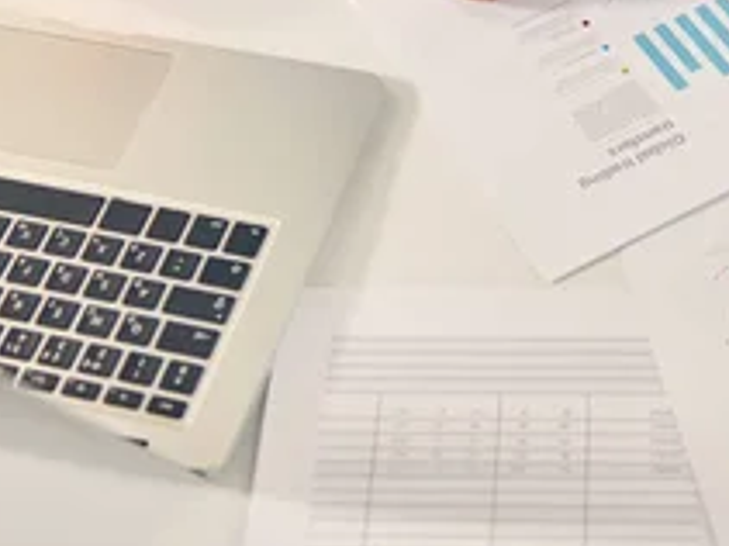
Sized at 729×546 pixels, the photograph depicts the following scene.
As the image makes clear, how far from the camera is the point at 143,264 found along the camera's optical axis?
701 mm

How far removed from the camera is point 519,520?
2.07ft

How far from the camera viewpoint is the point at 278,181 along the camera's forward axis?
2.37 ft

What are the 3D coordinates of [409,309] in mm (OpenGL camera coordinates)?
(21, -16, -688)

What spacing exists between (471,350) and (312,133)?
143 millimetres

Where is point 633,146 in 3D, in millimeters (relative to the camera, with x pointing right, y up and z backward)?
(131, 61, -716)

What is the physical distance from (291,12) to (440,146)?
0.12m

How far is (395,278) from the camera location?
2.29 feet

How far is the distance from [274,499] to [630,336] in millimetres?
170

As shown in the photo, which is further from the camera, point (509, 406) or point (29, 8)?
point (29, 8)

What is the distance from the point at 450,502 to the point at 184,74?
0.27 meters

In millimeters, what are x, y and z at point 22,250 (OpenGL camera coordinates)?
(-154, 11, -710)

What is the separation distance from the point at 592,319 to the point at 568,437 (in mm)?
58

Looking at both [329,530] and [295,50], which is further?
[295,50]

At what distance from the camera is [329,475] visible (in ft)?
2.14

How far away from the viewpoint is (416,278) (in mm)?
696

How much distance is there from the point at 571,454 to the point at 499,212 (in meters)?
0.13

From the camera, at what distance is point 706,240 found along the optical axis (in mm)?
686

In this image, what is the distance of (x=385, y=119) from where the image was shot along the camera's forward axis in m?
0.75

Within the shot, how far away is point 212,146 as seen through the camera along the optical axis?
736 millimetres
